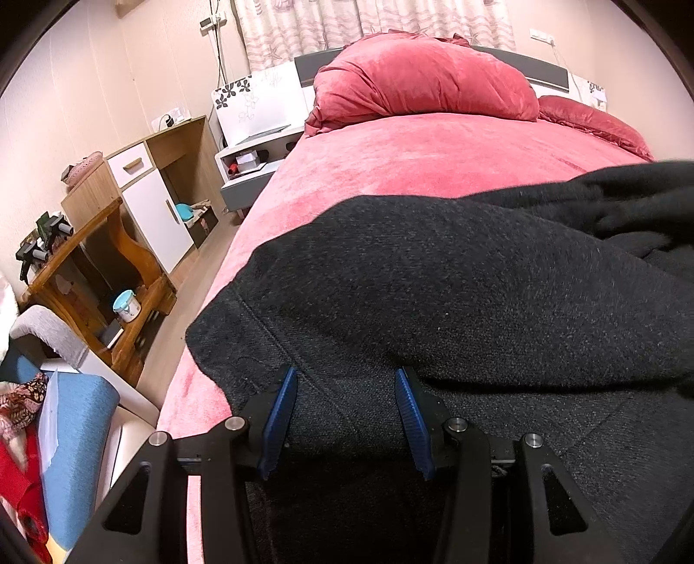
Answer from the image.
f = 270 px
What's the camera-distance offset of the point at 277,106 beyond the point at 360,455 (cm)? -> Approx. 112.0 centimetres.
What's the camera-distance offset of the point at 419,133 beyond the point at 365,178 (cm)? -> Approx. 13.7 centimetres.
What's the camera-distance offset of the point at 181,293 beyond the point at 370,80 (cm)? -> Approx. 47.4 centimetres.
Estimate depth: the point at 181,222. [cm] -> Approx. 114.1 centimetres.
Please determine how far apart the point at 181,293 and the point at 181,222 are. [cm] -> Approx. 39.1 centimetres.
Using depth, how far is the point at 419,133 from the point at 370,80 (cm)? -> Approx. 37.5 centimetres.
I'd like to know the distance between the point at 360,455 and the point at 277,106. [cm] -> Approx. 168.7 centimetres.
